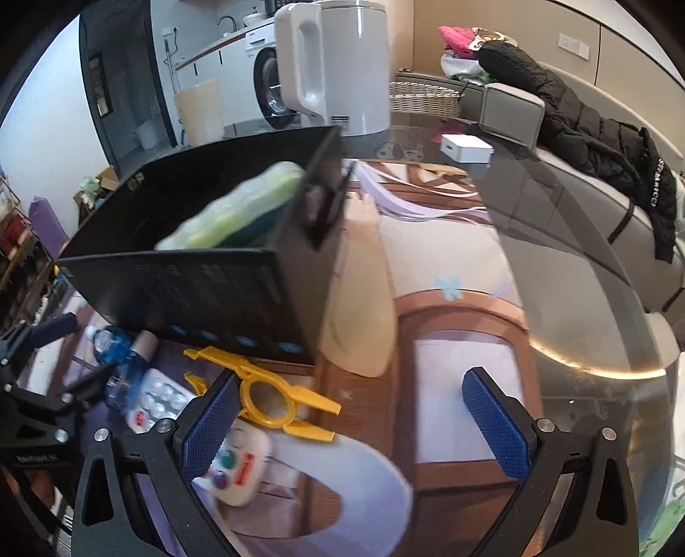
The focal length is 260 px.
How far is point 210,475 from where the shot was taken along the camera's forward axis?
8.2 centimetres

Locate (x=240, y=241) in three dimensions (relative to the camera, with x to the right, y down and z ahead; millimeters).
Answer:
(-49, -24, 103)

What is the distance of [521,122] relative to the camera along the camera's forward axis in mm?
514

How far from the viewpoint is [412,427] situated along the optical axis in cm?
10.3

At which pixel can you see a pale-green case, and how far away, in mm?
[231, 214], 95 mm

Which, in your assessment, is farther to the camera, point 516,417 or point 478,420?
point 478,420

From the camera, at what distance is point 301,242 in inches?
3.47

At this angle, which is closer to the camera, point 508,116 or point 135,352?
point 135,352

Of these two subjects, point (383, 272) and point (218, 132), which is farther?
point (218, 132)

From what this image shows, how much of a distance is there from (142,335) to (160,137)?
3592mm

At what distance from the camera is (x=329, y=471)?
0.092 m

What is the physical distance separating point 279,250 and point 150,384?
0.380ft

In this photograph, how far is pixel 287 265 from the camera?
7.5cm

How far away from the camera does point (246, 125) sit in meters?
0.422

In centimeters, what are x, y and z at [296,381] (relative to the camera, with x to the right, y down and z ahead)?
(-2.8, 4.0, 11.8)

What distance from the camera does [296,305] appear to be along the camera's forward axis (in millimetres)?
86

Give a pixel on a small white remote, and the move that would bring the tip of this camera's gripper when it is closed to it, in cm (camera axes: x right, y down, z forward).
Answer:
[238, 471], offset (-5.1, 3.8, -4.4)

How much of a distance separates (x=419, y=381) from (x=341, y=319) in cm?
5.2

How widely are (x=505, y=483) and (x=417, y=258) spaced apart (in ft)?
0.460
